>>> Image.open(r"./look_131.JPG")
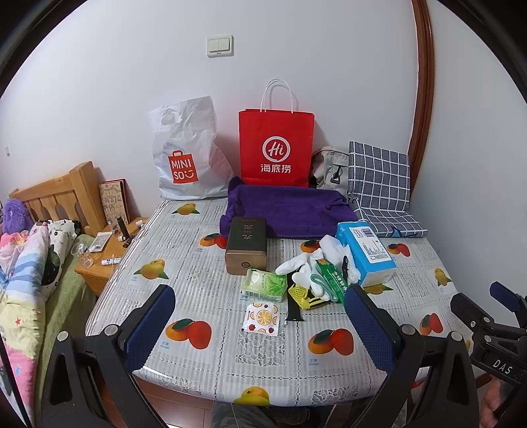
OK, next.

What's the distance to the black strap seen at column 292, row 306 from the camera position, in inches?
The depth is 13.6 inches.
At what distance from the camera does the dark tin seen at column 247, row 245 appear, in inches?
Roughly 15.3 inches.
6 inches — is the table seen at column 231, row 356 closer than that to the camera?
no
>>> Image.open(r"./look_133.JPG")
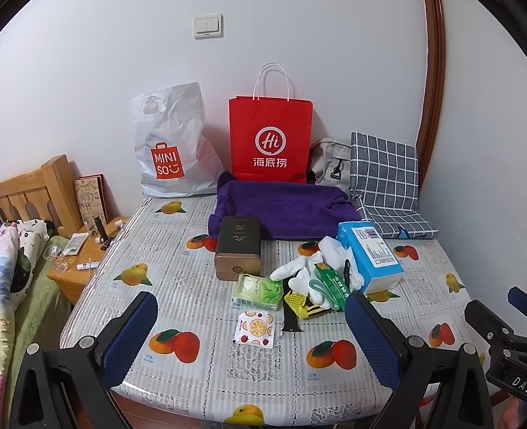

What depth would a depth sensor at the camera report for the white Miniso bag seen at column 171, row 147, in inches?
It's 20.1 inches away.
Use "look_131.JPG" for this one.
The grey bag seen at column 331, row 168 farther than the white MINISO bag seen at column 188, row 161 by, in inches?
Around 4.4 inches, I think.
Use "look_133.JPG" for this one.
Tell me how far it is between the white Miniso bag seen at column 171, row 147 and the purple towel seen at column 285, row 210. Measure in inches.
Estimated: 13.2 inches.
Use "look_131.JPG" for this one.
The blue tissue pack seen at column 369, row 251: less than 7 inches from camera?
no
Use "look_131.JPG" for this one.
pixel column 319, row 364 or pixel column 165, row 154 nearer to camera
Closer: pixel column 319, row 364
